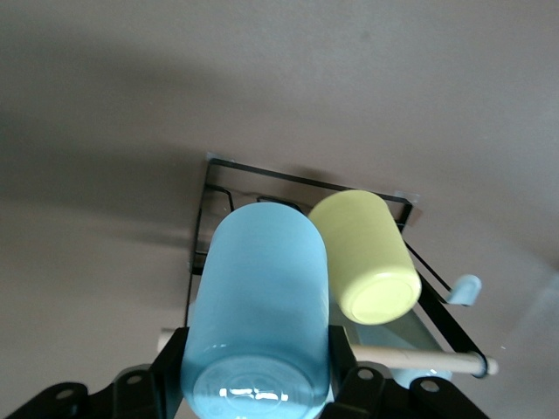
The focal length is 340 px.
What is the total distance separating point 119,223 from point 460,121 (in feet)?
1.231

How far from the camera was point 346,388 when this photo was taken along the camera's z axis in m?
0.104

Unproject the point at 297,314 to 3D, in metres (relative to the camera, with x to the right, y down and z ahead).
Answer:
(0.006, 0.039, 0.130)

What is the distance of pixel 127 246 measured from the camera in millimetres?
358

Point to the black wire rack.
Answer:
(210, 219)

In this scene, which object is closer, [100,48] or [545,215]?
[100,48]

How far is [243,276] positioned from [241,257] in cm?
1.2

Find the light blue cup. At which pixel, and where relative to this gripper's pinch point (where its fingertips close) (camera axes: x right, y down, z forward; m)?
(258, 305), offset (0.002, -0.027, -0.036)

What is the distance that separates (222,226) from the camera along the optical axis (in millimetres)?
182

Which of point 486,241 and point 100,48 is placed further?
point 486,241

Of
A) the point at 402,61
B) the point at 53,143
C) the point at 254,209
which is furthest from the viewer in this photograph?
the point at 402,61

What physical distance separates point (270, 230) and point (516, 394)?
72.4cm

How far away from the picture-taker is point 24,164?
305 millimetres

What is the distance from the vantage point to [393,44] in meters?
0.313

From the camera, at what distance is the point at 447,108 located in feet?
1.152

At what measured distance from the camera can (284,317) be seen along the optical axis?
12.6cm

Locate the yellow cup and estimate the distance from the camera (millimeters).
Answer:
(367, 258), 236 millimeters

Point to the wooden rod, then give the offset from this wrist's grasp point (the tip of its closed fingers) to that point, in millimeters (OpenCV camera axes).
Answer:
[410,355], offset (109, 48, 95)

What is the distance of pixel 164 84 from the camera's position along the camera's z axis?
0.969ft

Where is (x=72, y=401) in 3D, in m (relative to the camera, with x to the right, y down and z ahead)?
(-0.063, 0.056, 0.100)

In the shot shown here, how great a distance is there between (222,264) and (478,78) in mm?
336
